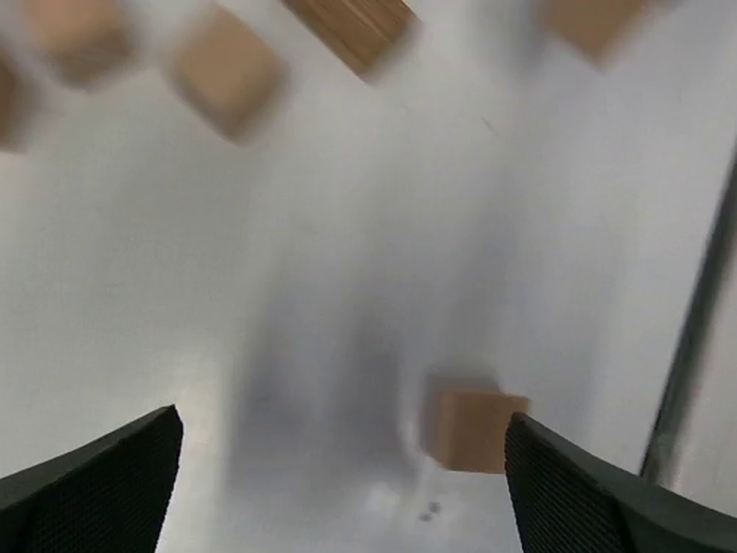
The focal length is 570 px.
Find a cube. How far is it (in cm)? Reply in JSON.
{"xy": [225, 69], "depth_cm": 21.6}
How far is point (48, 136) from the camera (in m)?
0.24
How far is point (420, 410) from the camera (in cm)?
24.9
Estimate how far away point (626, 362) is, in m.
0.26
